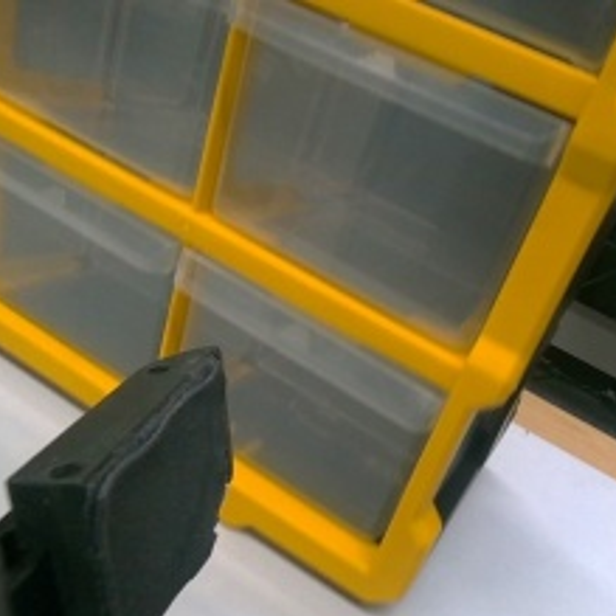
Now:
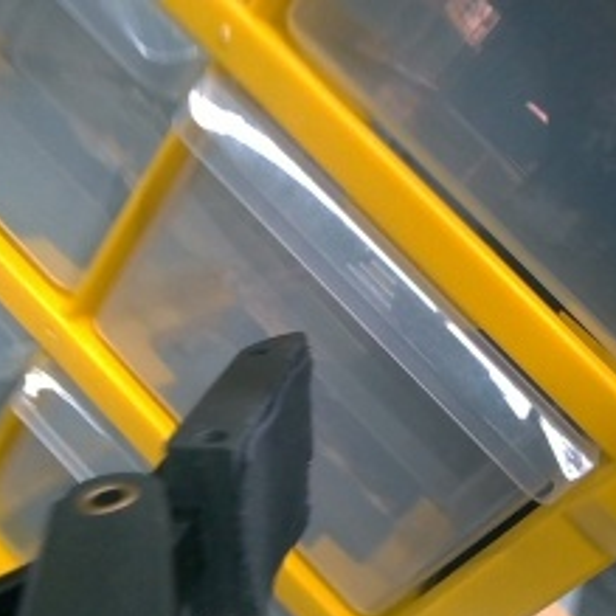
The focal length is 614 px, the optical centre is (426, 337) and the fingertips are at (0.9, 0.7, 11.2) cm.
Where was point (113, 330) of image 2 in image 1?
[228, 212]
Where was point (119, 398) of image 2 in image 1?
[246, 257]
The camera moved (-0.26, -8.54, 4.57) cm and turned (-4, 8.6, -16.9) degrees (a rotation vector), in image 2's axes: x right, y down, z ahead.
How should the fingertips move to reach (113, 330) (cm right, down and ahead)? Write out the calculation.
In image 1: (228, 212)
Lens distortion: small
Corrected for the turn = (228, 212) rotated by (4, -8.6, 16.9) degrees = (173, 87)
Parallax in y = 87 - 330 = -243 px
Pixels from centre = 87 - 337 = -250 px
Depth = (focal length · move down - pixels from centre · move ahead) / parallax = (614 · (-8.54) - (-250) · 4.57) / (-243) = (-5243.56 - (-1142.5)) / (-243) = -4101.06 / (-243) = 16.9 cm
Right of the camera = (x - centre x) · depth / focal length = (113 - 426) · 16.9 / 614 = -8.6 cm
Down from the camera = (y - centre y) · depth / focal length = (330 - 337) · 16.9 / 614 = -0.2 cm
Offset = (right, down, depth) - fingertips = (-8.6, -0.2, 16.9) - (0.9, 0.7, 11.2) = (-9.5, -0.9, 5.7) cm
Would closing now pinch that exact spot? no
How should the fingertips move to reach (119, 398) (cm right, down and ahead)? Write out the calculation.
In image 1: (246, 257)
Lens distortion: small
Corrected for the turn = (246, 257) rotated by (4, -8.6, 16.9) degrees = (179, 141)
Parallax in y = 141 - 398 = -257 px
Pixels from centre = 141 - 337 = -196 px
Depth = (focal length · move down - pixels from centre · move ahead) / parallax = (614 · (-8.54) - (-196) · 4.57) / (-257) = (-5243.56 - (-895.72)) / (-257) = -4347.84 / (-257) = 16.9 cm
Right of the camera = (x - centre x) · depth / focal length = (119 - 426) · 16.9 / 614 = -8.4 cm
Down from the camera = (y - centre y) · depth / focal length = (398 - 337) · 16.9 / 614 = 1.7 cm
Offset = (right, down, depth) - fingertips = (-8.4, 1.7, 16.9) - (0.9, 0.7, 11.2) = (-9.3, 1.0, 5.7) cm
Would closing now pinch that exact spot? no
